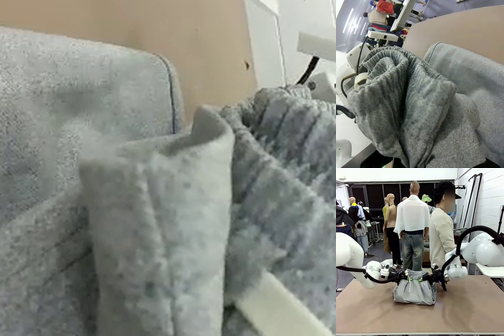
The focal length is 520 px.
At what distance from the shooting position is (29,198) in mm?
193

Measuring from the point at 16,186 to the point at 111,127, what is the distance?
88 millimetres

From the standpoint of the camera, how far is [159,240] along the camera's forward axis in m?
0.085

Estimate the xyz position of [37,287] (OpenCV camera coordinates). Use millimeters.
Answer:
(-23, 22, 91)

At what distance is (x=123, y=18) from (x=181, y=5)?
0.129m

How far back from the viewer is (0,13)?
0.609ft

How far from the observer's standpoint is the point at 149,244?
84 mm

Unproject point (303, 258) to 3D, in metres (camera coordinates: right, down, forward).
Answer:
(0.024, 0.016, 0.090)

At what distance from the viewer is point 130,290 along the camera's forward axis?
8.4 cm

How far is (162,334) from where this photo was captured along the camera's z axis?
0.081m

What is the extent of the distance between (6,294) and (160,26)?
0.977 ft

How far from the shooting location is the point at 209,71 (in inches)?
18.76

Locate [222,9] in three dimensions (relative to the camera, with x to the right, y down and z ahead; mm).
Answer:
(64, -178, 570)

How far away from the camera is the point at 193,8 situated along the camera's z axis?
1.467 ft

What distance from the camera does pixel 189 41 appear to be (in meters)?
0.424
